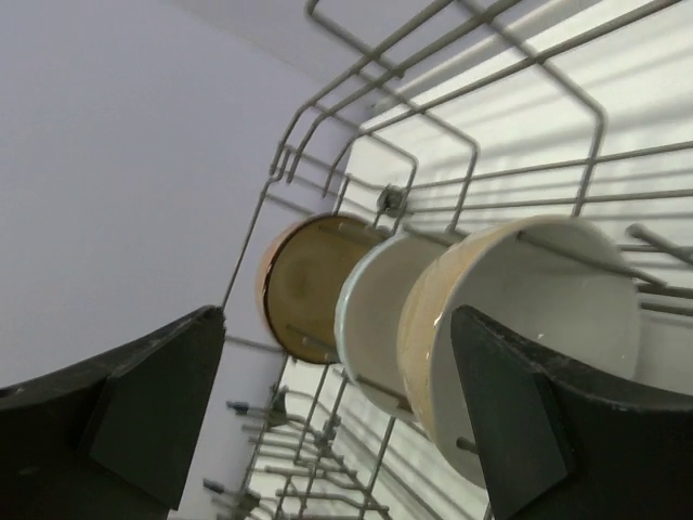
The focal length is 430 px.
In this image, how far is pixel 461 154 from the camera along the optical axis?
0.38 metres

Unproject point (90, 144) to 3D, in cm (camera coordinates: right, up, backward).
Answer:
(-34.3, 16.0, -55.4)

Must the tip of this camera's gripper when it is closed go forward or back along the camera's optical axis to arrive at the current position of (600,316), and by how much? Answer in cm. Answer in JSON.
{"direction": "forward", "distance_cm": 3.3}

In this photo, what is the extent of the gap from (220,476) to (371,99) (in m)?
0.65

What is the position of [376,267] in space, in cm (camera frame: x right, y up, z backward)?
(1.5, -0.1, -24.2)

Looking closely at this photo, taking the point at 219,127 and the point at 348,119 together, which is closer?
the point at 219,127

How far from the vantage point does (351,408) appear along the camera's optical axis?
0.42 m

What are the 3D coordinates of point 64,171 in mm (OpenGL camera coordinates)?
(-371, 123, -545)

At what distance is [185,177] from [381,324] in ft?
1.53

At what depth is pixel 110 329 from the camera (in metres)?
0.58

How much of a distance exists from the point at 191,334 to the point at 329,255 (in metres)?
0.24

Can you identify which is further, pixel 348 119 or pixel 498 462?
pixel 348 119

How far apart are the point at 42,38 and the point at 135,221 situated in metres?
0.25

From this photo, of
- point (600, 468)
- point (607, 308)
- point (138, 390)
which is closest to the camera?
point (600, 468)

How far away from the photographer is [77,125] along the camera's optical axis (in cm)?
54.7

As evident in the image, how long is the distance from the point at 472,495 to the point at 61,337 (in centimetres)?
54.8

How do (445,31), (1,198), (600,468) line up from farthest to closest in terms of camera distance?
(1,198) → (445,31) → (600,468)

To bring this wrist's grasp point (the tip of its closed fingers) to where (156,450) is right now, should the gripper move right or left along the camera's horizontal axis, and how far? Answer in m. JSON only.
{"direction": "left", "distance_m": 0.042}

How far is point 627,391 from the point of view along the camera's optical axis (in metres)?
0.07

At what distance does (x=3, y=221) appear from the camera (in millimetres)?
524

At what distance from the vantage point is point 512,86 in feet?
1.15

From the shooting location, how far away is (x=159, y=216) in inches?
23.32

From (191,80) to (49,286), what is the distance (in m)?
0.34

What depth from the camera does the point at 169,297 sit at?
604mm

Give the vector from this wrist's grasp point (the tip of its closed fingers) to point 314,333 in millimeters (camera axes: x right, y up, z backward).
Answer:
(-23, -38, -195)

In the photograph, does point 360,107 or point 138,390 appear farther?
point 360,107

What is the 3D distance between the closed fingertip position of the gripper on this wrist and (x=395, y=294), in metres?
0.10
